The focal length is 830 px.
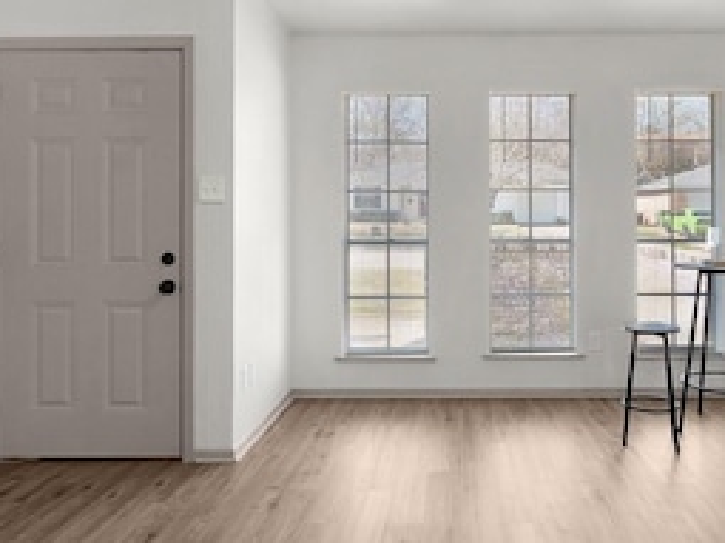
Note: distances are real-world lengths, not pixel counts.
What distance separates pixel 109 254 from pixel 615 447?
2.91m

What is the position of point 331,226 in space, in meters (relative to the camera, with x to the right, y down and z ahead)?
(-0.19, -0.33, 5.85)

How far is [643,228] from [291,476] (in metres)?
3.07

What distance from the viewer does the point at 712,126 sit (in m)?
5.65

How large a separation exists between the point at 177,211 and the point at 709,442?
10.5 feet

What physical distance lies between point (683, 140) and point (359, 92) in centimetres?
235

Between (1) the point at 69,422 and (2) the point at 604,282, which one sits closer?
(1) the point at 69,422

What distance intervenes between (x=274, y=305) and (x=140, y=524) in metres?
1.97

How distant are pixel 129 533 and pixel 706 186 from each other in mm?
4351

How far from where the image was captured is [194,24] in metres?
4.37

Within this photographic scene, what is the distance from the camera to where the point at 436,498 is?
3798 millimetres

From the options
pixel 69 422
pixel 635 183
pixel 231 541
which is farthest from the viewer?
pixel 635 183

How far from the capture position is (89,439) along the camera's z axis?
15.1 feet

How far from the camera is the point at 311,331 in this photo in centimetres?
593

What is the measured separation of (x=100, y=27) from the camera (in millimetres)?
4426

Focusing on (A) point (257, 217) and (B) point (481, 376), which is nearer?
(A) point (257, 217)

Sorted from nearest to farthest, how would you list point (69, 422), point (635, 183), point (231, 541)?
point (231, 541) → point (69, 422) → point (635, 183)

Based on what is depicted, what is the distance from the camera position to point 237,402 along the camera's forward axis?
454 centimetres

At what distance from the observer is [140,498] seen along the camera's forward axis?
398 centimetres

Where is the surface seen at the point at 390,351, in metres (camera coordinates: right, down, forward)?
(0.24, 0.55, 5.97)

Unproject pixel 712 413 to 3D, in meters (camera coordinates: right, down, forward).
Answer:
(2.31, 0.93, 5.26)

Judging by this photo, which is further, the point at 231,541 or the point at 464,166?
the point at 464,166

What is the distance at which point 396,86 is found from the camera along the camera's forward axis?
5771 mm
